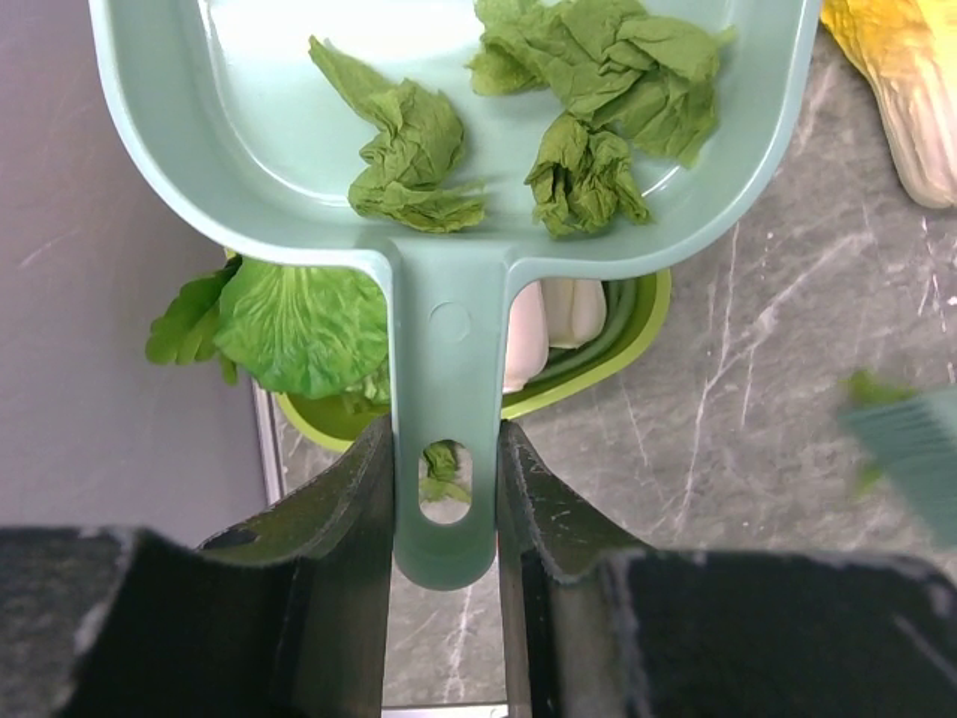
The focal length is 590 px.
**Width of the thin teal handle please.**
about 2.4 cm

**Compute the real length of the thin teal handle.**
about 8.6 cm

